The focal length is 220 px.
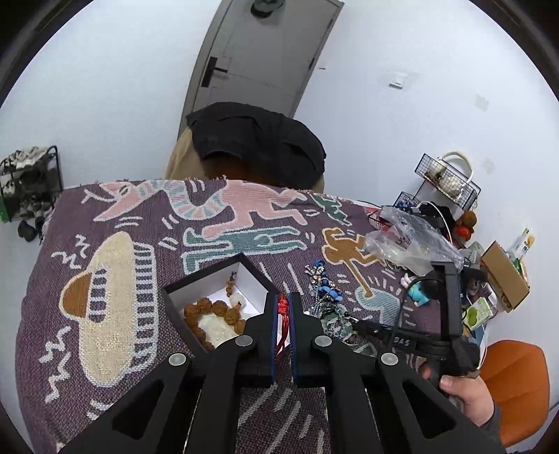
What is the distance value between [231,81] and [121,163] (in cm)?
102.1

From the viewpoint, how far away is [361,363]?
2.71 inches

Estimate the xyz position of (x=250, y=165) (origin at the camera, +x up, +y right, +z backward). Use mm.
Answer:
(245, -98, -649)

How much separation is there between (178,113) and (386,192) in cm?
144.6

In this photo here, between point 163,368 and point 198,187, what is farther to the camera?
point 198,187

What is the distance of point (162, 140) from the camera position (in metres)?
1.28

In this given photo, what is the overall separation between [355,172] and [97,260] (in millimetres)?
1243

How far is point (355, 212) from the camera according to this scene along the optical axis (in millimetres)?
599

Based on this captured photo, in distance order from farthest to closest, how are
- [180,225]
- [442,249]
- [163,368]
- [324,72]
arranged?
1. [324,72]
2. [442,249]
3. [180,225]
4. [163,368]

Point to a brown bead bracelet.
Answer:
(217, 311)

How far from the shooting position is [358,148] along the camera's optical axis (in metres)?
1.11

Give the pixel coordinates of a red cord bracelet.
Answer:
(282, 309)

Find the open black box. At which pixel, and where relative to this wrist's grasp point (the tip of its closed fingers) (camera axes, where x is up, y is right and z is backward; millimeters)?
[210, 279], offset (-7, -80, -102)

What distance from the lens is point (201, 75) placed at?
1.07m

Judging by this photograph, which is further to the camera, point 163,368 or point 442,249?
point 442,249

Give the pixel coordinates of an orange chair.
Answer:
(514,377)

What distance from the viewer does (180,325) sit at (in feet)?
0.58

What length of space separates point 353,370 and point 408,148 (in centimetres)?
111.1

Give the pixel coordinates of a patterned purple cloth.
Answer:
(115,244)

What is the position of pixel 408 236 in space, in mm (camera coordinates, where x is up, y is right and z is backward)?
(16, 325, -482)

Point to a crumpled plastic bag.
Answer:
(409,244)

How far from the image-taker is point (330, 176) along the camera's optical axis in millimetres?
1330

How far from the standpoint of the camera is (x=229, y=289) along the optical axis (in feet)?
0.85
